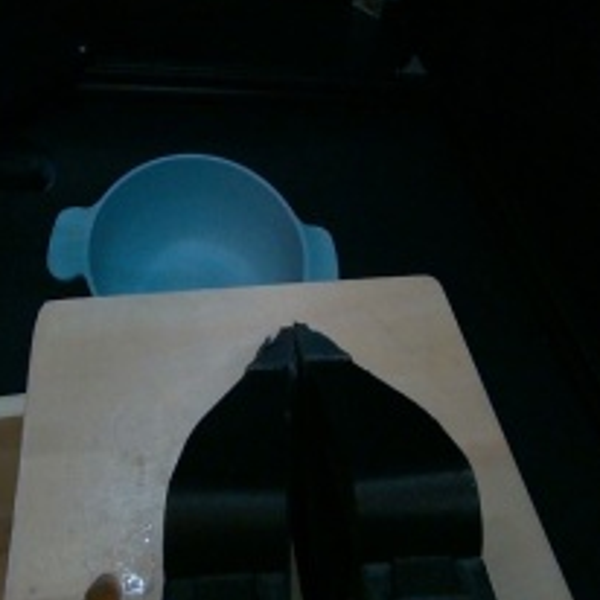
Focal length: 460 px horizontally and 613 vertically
| range to the point at column 190, row 589 | 70 mm |
| the point at column 327, row 397 range from camera | 100 mm |
| the point at column 391, row 444 z-depth | 83 mm |
| the point at column 368, row 467 depth from viewpoint | 78 mm |
| depth of the point at column 246, row 563 | 71 mm |
